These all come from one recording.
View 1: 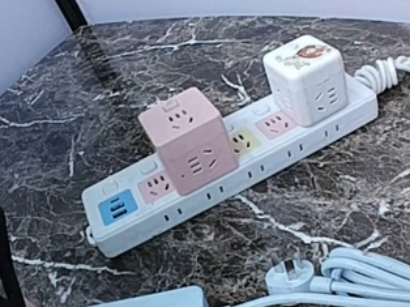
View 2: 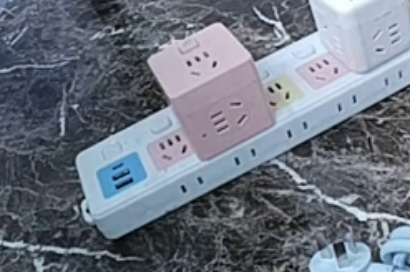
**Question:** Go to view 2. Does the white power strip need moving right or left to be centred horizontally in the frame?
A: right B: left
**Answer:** A: right

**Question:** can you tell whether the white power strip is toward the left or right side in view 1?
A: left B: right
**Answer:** A: left

